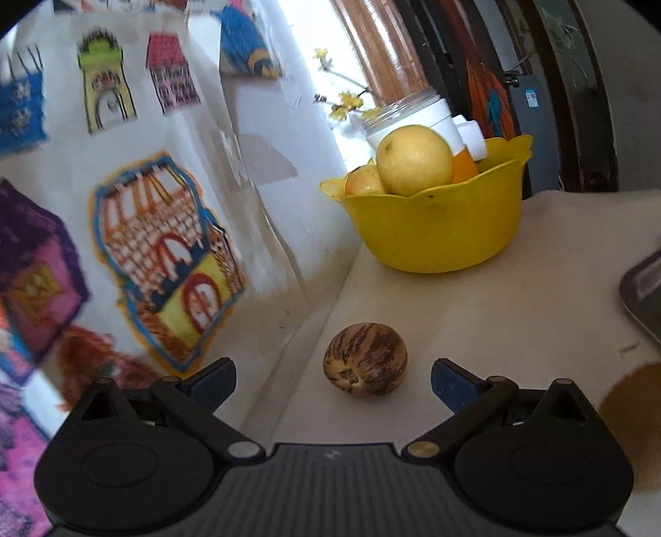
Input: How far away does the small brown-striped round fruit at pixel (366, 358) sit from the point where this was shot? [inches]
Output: 6.7 in.
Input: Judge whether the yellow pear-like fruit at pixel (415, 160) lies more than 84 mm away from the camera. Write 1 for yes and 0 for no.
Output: 1
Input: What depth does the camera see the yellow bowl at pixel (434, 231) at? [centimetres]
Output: 22.5 cm.
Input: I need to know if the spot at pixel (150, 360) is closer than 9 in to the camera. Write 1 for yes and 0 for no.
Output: 1
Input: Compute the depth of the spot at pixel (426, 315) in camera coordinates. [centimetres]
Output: 23.8 cm.
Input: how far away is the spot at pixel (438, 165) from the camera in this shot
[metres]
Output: 0.185 m.
